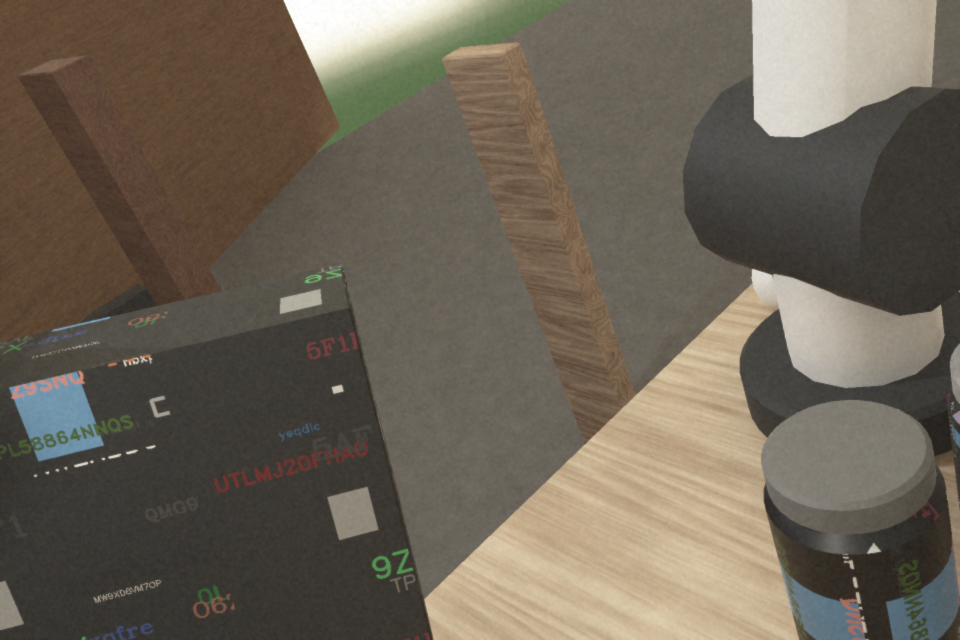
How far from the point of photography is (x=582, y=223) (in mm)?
3092

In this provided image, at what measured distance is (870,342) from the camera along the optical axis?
47.7cm

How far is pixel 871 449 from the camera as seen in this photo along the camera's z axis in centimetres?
31.5

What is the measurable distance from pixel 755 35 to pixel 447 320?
2410 mm

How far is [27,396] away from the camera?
0.280 meters

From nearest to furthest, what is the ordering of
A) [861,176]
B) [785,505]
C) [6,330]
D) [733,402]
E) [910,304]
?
[785,505], [861,176], [910,304], [733,402], [6,330]

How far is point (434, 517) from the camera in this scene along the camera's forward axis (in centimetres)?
207.2

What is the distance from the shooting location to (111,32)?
12.034 feet

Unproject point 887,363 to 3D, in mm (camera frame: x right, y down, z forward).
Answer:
(216, 23, 483)

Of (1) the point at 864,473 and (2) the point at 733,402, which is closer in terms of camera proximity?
(1) the point at 864,473

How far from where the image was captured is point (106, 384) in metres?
0.284

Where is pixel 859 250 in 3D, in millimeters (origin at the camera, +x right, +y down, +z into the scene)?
(170, -31, 410)

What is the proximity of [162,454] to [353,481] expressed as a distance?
2.47 inches

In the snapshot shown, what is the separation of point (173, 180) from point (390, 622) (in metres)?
3.829

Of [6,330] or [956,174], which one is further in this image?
[6,330]

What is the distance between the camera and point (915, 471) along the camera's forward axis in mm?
300

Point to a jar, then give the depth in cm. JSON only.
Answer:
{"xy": [861, 524], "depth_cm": 30.1}

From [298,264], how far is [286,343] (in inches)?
136.06
